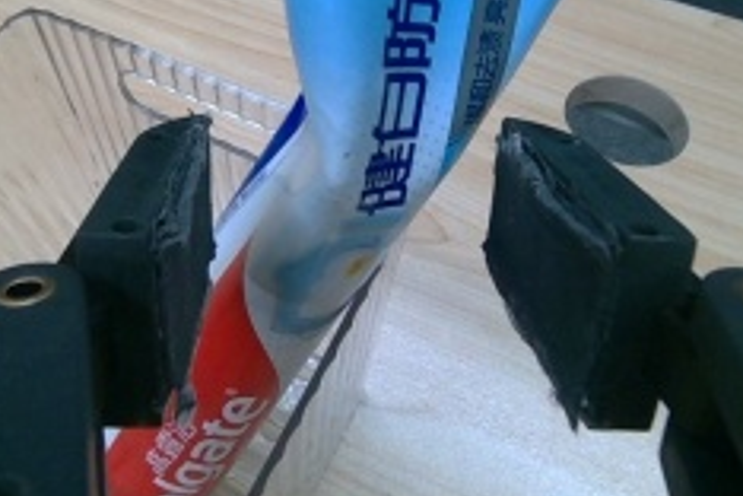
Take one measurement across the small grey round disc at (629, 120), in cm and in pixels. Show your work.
Physical span: about 4.9 cm
Edges: (581, 83), (674, 155)
Apparent span = sqrt((674 - 581)^2 + (155 - 83)^2) = 118 px
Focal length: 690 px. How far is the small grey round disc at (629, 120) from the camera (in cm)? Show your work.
Depth = focal length * physical span / apparent span = 690 * 4.9 / 118 = 28.7 cm
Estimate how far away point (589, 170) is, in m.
0.09
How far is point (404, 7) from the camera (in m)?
0.09
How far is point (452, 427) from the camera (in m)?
0.22
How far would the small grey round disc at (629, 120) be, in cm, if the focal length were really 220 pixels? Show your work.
Depth = focal length * physical span / apparent span = 220 * 4.9 / 118 = 9.1 cm
